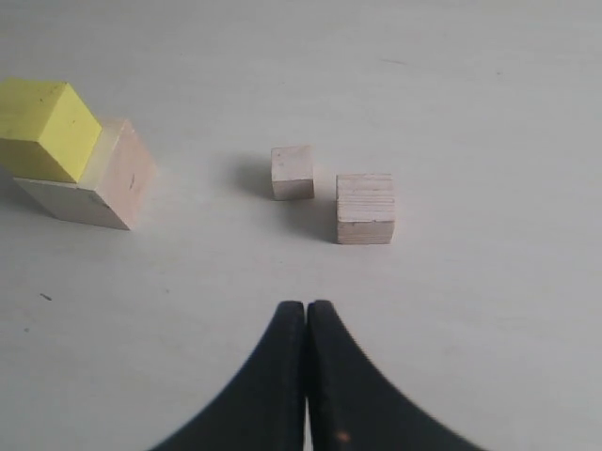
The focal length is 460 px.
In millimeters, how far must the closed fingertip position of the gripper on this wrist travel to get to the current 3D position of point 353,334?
298

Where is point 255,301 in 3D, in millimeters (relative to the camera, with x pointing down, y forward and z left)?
(86, 425, 40)

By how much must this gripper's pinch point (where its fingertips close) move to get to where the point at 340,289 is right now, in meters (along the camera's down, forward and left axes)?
(0.041, 0.303, -0.036)

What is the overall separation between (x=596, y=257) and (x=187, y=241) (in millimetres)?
379

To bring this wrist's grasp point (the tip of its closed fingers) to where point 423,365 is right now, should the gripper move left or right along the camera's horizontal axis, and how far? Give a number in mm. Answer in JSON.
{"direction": "right", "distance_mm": 102}

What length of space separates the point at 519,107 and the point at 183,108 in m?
0.373

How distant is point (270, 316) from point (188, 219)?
13.3cm

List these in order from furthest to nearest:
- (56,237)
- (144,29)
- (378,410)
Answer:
1. (144,29)
2. (56,237)
3. (378,410)

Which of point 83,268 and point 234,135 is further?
point 234,135

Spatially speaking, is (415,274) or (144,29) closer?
(415,274)

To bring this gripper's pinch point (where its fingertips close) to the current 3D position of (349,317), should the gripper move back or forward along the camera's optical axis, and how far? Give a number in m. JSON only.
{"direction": "forward", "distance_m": 0.291}

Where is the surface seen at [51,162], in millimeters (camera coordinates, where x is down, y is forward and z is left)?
(-37, 378, 200)

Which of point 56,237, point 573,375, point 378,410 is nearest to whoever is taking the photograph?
point 378,410

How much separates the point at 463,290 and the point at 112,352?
1.037 ft

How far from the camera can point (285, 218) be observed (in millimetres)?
462

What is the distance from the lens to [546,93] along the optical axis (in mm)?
511

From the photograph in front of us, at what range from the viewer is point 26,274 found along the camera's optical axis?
1.495 ft

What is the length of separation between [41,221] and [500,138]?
484 millimetres

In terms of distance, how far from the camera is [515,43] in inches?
21.59

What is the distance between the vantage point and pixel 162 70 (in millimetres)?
570

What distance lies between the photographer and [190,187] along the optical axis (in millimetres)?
488

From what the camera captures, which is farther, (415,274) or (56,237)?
(56,237)

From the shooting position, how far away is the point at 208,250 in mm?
452

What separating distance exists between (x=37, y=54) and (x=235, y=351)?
47.0cm

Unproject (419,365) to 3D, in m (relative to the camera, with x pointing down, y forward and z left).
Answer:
(0.131, 0.389, -0.100)

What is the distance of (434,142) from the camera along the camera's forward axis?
49.2cm

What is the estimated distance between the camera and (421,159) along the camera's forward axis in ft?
1.584
